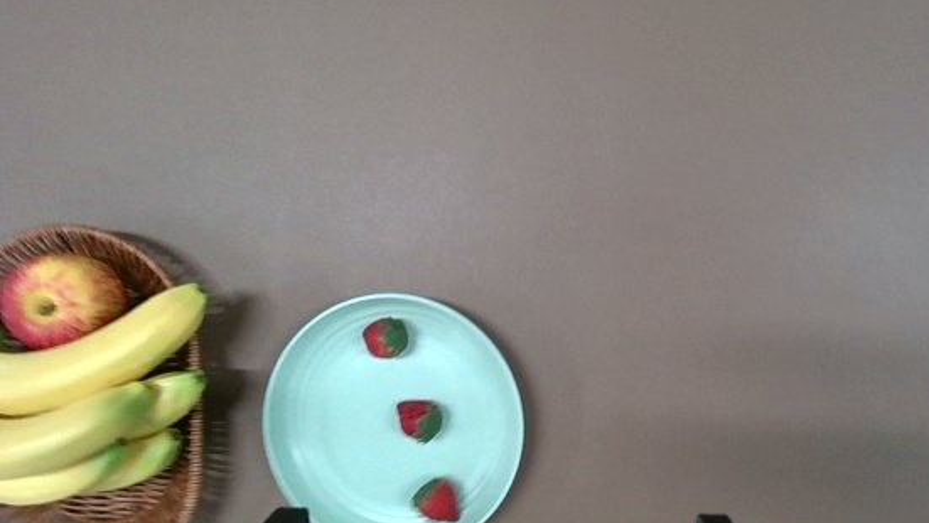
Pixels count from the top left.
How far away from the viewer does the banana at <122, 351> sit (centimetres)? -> roughly 44.3 cm
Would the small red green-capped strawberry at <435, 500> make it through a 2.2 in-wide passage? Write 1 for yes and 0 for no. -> 1
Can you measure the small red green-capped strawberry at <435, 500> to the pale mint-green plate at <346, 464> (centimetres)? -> roughly 8.1 cm
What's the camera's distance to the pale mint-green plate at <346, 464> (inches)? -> roughly 20.2 in
